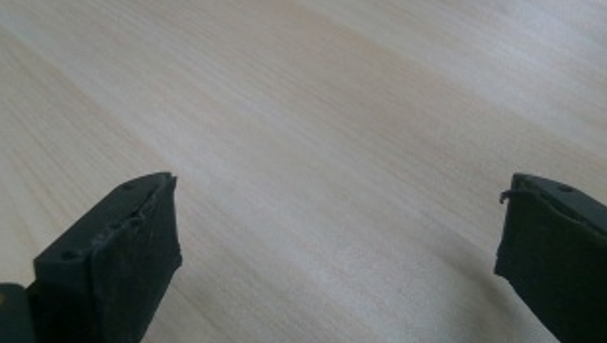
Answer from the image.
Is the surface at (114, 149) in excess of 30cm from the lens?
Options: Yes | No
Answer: No
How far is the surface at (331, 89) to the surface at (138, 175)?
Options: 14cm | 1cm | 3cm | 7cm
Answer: 7cm
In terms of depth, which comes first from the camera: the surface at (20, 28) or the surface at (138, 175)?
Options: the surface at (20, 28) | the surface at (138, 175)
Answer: the surface at (138, 175)
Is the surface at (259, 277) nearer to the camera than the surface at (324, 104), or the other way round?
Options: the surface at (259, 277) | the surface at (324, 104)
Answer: the surface at (259, 277)
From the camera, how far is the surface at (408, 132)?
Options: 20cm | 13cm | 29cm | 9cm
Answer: 13cm
